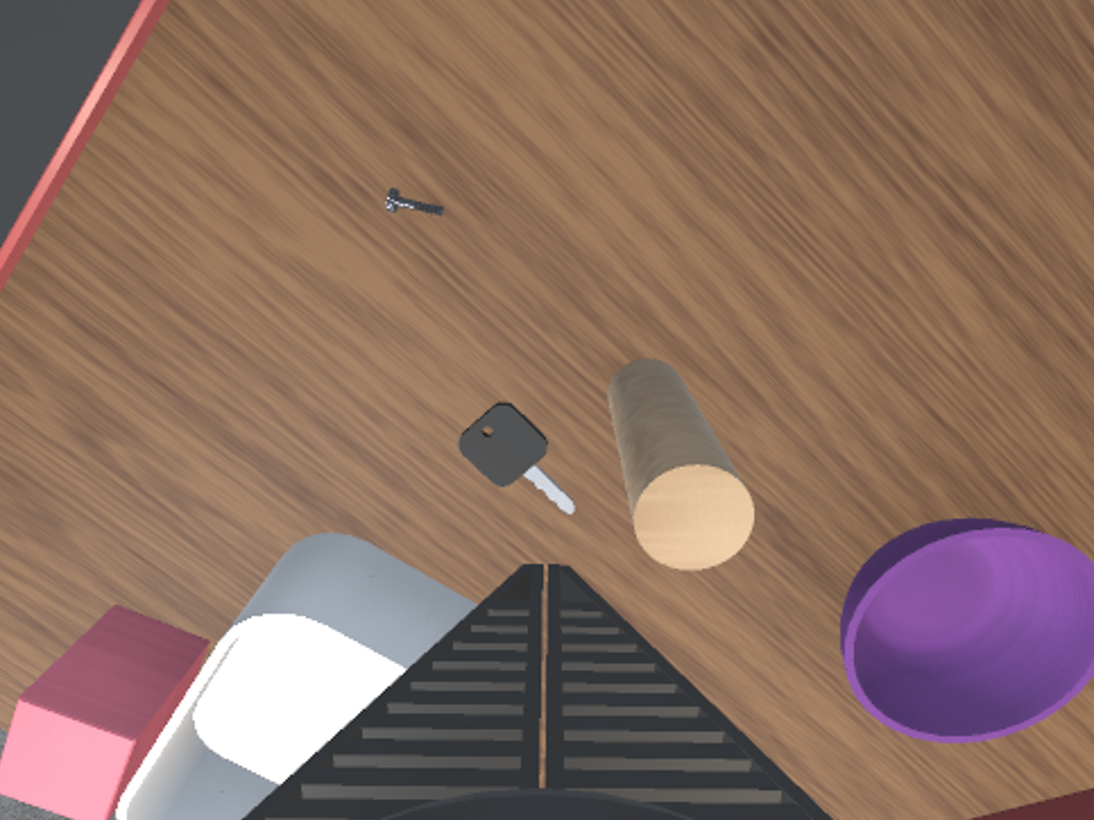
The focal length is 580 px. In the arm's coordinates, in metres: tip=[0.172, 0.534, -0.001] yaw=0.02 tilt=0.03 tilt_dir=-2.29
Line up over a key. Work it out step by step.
Key: at (510, 451)
Where the gripper would land: (553, 406)
Error right in the picture ≈ -0.015 m
Error up in the picture ≈ -0.017 m
Picture right, in the arm's axes = (cos(yaw), sin(yaw)) = (cos(0.02), sin(0.02)) = (1.000, 0.020)
Picture up, in the arm's axes = (-sin(yaw), cos(yaw)) = (-0.020, 1.000)
Move = error right × picture right + error up × picture up = -0.015 × (1.000, 0.020) + (-0.017) × (-0.020, 1.000) = (-0.015, -0.017) m
Goal = tip + move = (0.172, 0.534) + (-0.015, -0.017) = (0.157, 0.517) m
Distance to move = √((-0.015)² + (-0.017)²) = 0.023 m
Lined up before the move (within 0.02 m)? 0.023 ≥ 0.02, so no
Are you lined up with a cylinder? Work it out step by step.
Cylinder: at (676, 470)
Where the gripper would land: (553, 406)
Error right in the picture ≈ 0.026 m
Error up in the picture ≈ 0.016 m, ignoring height (the point only appears below the landing spot because of the viewpoint)
Picture right, in the arm's axes = (cos(yaw), sin(yaw)) = (cos(0.02), sin(0.02)) = (1.000, 0.020)
Picture up, in the arm's axes = (-sin(yaw), cos(yaw)) = (-0.020, 1.000)
Move = error right × picture right + error up × picture up = 0.026 × (1.000, 0.020) + 0.016 × (-0.020, 1.000) = (0.026, 0.017) m
Goal = tip + move = (0.172, 0.534) + (0.026, 0.017) = (0.198, 0.551) m
Distance to move = √(0.026² + 0.017²) = 0.031 m
Lined up (within 0.02 m)? 0.031 ≥ 0.02, so no
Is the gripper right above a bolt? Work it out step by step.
Bolt: at (413, 205)
Where the gripper would land: (553, 406)
Error right in the picture ≈ -0.045 m
Error up in the picture ≈ 0.067 m
Picture right, in the arm's axes = (cos(yaw), sin(yaw)) = (cos(0.02), sin(0.02)) = (1.000, 0.020)
Picture up, in the arm's axes = (-sin(yaw), cos(yaw)) = (-0.020, 1.000)
Move = error right × picture right + error up × picture up = -0.045 × (1.000, 0.020) + 0.067 × (-0.020, 1.000) = (-0.046, 0.066) m
Goal = tip + move = (0.172, 0.534) + (-0.046, 0.066) = (0.126, 0.600) m
Distance to move = √((-0.046)² + 0.066²) = 0.080 m
Lined up (within 0.02 m)? 0.080 ≥ 0.02, so no
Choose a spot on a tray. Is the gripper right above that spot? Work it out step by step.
Tray: at (281, 689)
Where the gripper would land: (553, 406)
Error right in the picture ≈ -0.106 m
Error up in the picture ≈ -0.124 m
Picture right, in the arm's axes = (cos(yaw), sin(yaw)) = (cos(0.02), sin(0.02)) = (1.000, 0.020)
Picture up, in the arm's axes = (-sin(yaw), cos(yaw)) = (-0.020, 1.000)
Move = error right × picture right + error up × picture up = -0.106 × (1.000, 0.020) + (-0.124) × (-0.020, 1.000) = (-0.104, -0.126) m
Goal = tip + move = (0.172, 0.534) + (-0.104, -0.126) = (0.068, 0.408) m
Distance to move = √((-0.104)² + (-0.126)²) = 0.163 m
Lined up (within 0.02 m)? 0.163 ≥ 0.02, so no
